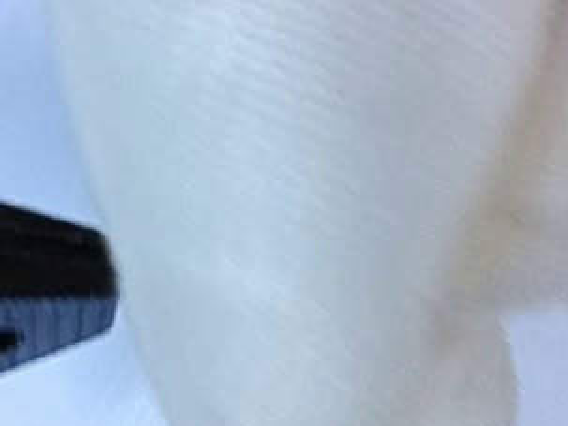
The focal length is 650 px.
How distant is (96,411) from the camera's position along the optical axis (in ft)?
0.582

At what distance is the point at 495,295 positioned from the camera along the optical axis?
0.137 meters

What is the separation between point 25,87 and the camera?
21.5 cm

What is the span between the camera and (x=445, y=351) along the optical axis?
13.3 cm

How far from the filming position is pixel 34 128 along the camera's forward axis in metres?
0.209

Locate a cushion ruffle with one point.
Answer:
(297, 256)

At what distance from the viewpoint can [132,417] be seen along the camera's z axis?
0.565 ft

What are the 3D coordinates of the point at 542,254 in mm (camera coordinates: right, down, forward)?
(56, 9, 133)

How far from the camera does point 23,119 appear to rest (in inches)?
8.33

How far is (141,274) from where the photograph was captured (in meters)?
0.113
